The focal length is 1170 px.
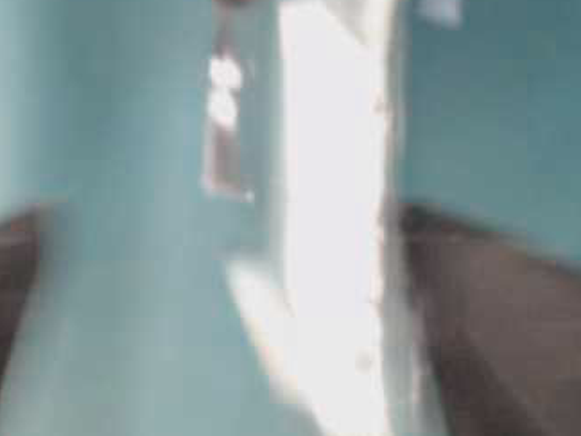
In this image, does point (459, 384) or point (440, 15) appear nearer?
point (459, 384)

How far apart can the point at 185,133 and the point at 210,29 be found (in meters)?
0.028

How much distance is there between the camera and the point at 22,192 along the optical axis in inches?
11.81

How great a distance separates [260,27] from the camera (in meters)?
0.286

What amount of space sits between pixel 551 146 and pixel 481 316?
0.198 m

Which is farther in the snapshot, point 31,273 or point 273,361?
point 273,361

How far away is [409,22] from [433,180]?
4.3 centimetres

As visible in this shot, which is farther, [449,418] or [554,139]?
[554,139]

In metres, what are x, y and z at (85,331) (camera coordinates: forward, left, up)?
(0.318, 0.056, -0.031)

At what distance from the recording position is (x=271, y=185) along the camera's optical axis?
0.994ft

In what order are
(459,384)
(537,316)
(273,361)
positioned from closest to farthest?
(537,316) < (459,384) < (273,361)

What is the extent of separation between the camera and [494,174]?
1.010ft

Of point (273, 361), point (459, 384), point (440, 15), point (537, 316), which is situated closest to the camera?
point (537, 316)

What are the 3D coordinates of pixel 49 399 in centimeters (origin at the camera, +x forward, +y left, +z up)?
(32.5, 6.8, -5.1)

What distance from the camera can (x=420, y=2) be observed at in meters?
0.288

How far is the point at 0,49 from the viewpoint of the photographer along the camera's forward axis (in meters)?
0.284

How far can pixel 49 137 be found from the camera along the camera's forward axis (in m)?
0.295

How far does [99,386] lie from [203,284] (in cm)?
4.3

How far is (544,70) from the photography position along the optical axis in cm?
29.7

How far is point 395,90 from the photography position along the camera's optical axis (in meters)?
0.296

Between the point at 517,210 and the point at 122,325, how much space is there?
0.110 meters

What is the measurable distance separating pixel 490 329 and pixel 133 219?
0.660 ft

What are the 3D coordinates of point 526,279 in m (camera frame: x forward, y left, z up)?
(0.118, -0.023, -0.006)
